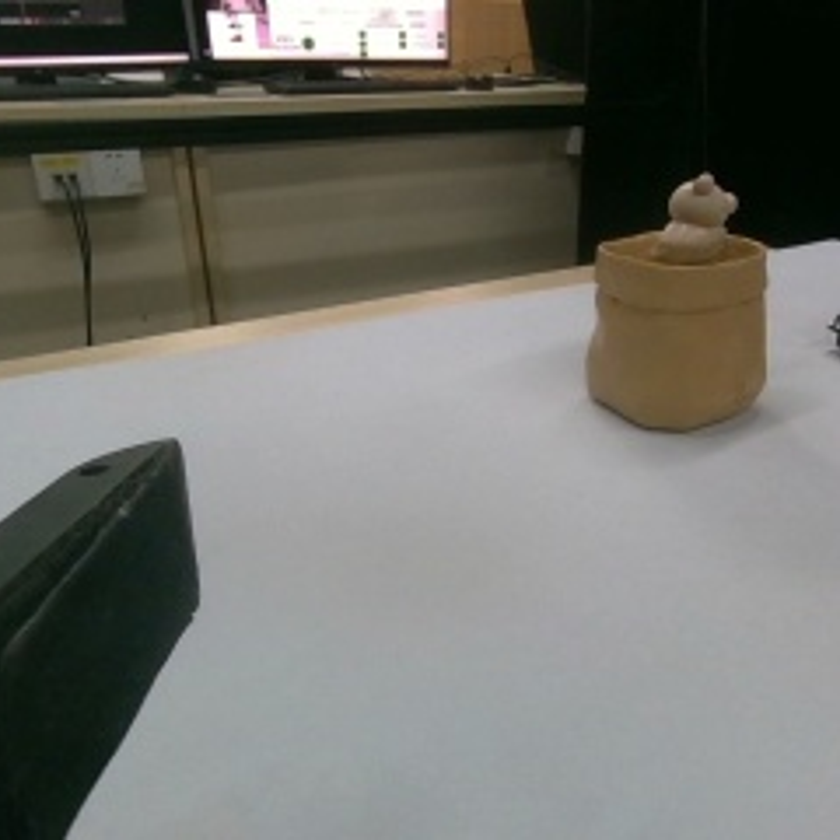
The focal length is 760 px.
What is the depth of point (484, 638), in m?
0.227
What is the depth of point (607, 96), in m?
1.388
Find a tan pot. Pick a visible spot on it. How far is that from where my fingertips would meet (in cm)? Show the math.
Where the fingertips would meet: at (534, 471), depth ≈ 11.4 cm
Tan pot: at (677, 351), depth ≈ 32.8 cm
Forward = object depth − fingertip depth = 32.8 − 11.4 = 21.4 cm
Right of the fingertips ≈ 8.0 cm
Down from the fingertips ≈ -3.8 cm
Total distance = √(forward² + right² + down²) = √(21.4² + 8.0² + (-3.8)²) = 23.2 cm
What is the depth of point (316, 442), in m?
0.339
